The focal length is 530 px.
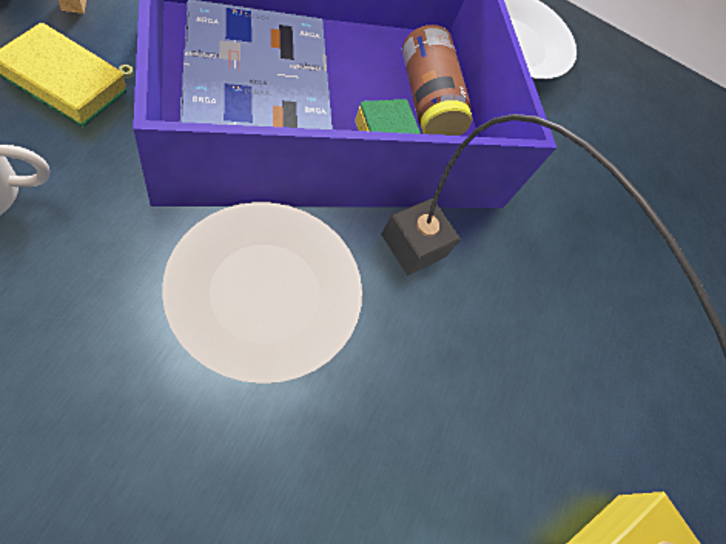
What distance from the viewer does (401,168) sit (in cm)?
53.3

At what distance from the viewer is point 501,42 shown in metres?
0.614

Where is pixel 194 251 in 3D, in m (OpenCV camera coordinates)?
(-0.160, -0.020, 0.510)

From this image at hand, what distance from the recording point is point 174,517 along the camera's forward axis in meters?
0.429

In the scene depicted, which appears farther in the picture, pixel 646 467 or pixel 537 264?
pixel 537 264

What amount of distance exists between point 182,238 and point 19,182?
0.495 feet

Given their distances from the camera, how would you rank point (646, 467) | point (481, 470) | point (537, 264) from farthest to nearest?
1. point (537, 264)
2. point (646, 467)
3. point (481, 470)

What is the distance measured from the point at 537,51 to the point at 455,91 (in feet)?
0.858

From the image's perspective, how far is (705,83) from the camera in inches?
33.78

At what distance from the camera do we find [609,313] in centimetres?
61.2

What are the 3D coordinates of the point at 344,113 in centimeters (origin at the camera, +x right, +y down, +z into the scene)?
(-2.2, -19.4, 64.1)

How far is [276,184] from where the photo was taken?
52.8 centimetres

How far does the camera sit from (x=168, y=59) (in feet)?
2.009

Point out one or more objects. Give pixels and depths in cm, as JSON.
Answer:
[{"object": "jar", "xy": [436, 82], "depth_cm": 61.3}]

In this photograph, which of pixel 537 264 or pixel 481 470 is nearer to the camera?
pixel 481 470

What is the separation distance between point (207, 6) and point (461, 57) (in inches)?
13.11

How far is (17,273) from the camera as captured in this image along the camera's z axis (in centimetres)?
47.9

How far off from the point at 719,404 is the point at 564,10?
643 mm
